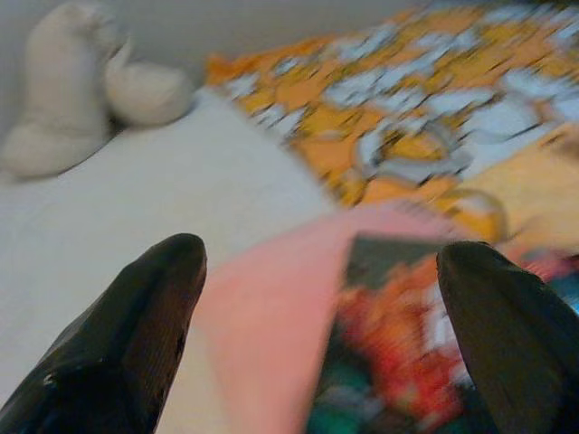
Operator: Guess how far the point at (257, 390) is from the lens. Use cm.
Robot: About 23.0 cm from the camera.
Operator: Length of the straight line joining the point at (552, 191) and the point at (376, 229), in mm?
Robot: Close to 248 mm.
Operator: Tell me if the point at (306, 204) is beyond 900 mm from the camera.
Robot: nope
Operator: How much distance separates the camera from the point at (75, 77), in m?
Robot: 0.861 m or so.
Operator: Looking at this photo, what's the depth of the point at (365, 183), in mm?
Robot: That's 558 mm.
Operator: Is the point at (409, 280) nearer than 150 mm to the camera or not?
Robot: nope
